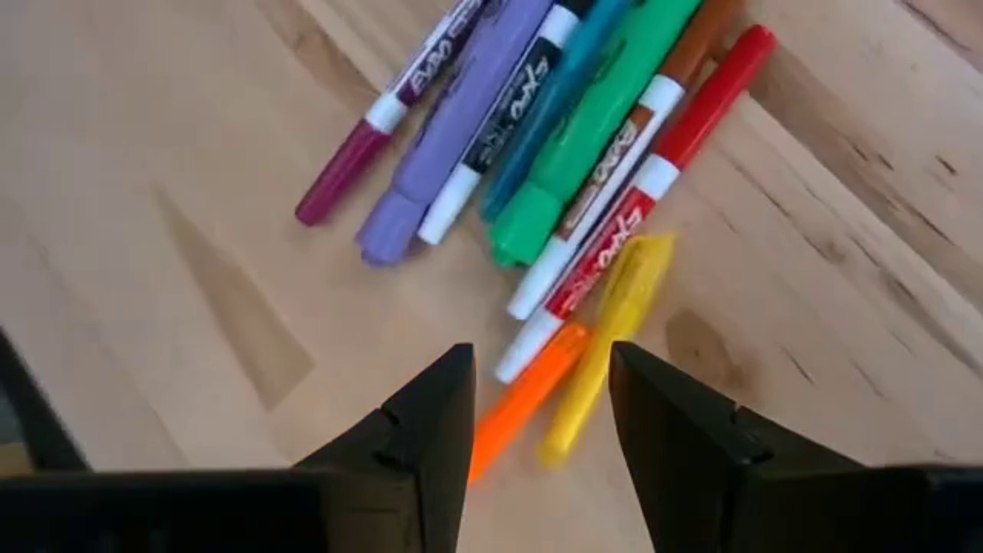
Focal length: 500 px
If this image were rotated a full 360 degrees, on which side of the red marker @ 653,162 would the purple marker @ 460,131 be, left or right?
left
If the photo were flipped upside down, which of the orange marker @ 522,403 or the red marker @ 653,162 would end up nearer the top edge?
the orange marker
